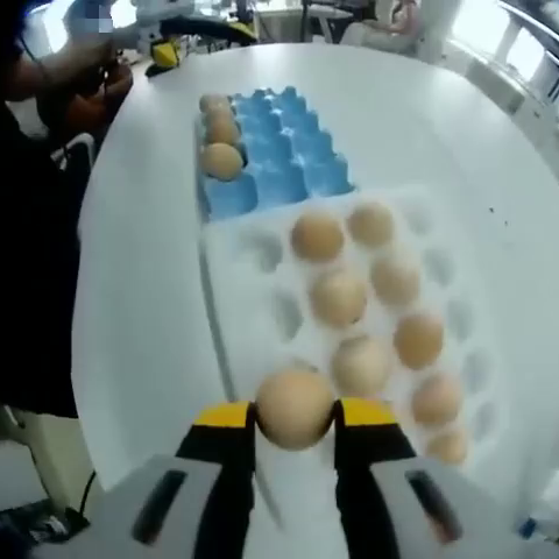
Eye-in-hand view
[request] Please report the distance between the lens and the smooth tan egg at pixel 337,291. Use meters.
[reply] It's about 0.170 m away.
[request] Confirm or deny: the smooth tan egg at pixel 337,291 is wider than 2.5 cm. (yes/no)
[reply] Yes.
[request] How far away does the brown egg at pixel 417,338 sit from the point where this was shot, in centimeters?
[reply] I'd estimate 16.5 cm.
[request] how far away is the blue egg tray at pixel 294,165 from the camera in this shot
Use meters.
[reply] Approximately 0.219 m.
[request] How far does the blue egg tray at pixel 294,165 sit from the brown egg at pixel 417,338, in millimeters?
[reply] Estimated: 191 mm.
